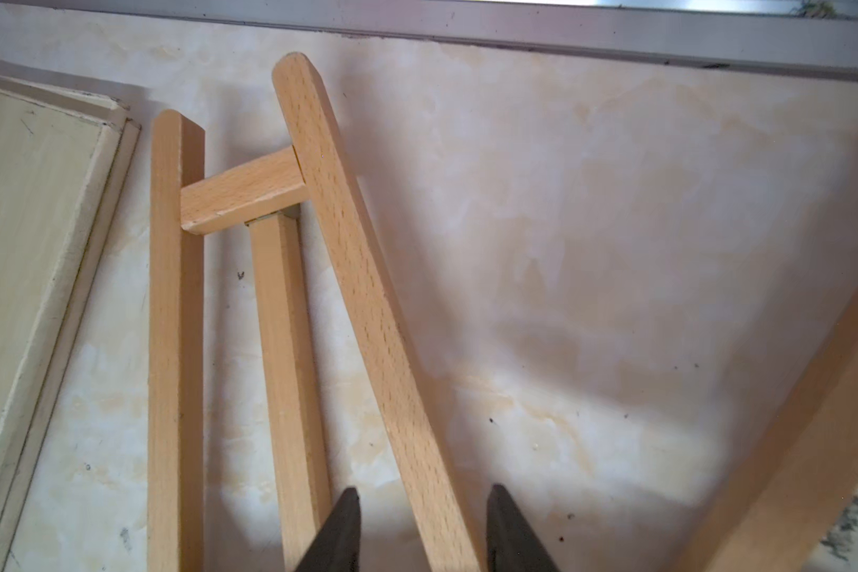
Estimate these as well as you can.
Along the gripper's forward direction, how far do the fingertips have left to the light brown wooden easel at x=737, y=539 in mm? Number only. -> 7
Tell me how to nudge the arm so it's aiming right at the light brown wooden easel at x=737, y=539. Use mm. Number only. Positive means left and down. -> -99, 20
